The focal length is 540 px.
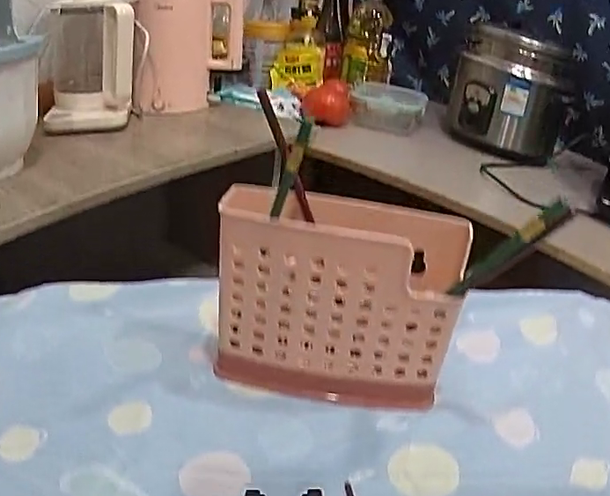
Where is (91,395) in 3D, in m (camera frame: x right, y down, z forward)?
(-0.168, 0.110, 0.390)

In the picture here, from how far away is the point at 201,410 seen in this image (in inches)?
15.53

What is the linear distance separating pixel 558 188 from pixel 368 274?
751 millimetres

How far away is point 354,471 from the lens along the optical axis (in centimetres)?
36.2

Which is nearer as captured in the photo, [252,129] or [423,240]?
[423,240]

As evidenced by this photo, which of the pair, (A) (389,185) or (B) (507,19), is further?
(B) (507,19)

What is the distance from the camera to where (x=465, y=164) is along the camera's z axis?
97.5cm

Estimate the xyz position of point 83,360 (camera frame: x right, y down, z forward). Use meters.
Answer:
(-0.187, 0.089, 0.422)

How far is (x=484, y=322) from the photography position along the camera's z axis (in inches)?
20.87

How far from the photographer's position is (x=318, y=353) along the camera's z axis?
0.411 m

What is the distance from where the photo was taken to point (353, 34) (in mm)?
1192

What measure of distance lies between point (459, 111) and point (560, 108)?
210 mm

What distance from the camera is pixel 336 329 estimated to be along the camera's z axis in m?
0.404

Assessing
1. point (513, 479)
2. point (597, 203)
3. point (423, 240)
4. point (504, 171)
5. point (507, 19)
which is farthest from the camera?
point (507, 19)

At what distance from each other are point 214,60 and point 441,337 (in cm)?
73.3

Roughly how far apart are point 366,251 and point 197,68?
68.7 centimetres

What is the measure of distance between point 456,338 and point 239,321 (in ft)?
0.726

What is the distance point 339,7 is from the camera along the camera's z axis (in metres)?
1.219

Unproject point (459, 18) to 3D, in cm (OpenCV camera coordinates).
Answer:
(39.4, -61.0, 128.7)

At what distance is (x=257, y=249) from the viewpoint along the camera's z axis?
0.385 metres

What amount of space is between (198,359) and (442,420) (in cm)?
21.0

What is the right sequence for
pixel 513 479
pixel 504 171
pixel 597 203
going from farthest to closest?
pixel 504 171, pixel 597 203, pixel 513 479
